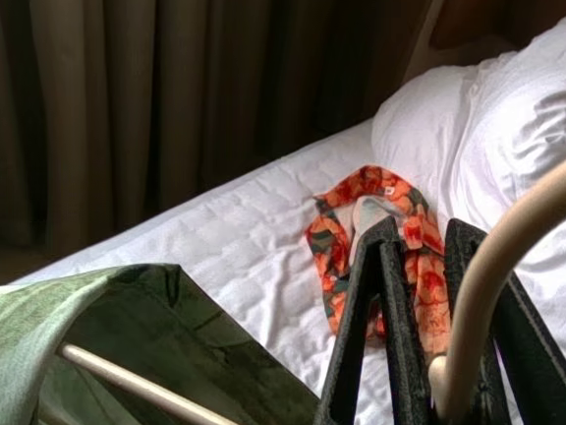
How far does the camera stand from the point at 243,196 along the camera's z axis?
4.113 feet

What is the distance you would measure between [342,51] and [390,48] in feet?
0.537

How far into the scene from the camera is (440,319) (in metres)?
0.980

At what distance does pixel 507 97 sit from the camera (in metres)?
1.066

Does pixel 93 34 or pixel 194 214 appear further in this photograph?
pixel 93 34

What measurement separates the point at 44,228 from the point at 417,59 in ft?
3.754

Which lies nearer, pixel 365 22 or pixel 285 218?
pixel 285 218

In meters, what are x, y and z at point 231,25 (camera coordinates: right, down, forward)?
(-0.136, -0.529, 1.882)

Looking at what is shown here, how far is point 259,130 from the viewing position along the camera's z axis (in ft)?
7.176

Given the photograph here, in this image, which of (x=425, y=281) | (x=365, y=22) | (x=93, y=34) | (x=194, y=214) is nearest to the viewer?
(x=425, y=281)

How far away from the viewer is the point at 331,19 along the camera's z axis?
6.881 ft

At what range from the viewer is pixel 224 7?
1844 millimetres

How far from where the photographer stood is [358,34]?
7.041ft

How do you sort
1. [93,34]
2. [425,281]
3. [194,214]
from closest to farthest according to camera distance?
[425,281], [194,214], [93,34]

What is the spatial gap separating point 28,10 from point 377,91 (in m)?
1.080

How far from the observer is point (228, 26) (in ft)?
6.178

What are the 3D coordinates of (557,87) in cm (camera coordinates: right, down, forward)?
(44.9, -20.6, 99.3)

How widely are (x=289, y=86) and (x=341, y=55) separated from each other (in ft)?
0.744

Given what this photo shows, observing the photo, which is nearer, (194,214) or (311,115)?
(194,214)

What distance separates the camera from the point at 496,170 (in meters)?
1.006

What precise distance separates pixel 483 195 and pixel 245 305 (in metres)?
0.440

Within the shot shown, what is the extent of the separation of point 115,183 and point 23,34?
0.428 m

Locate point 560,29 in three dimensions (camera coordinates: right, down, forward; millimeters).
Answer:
(527, -350, 1160)
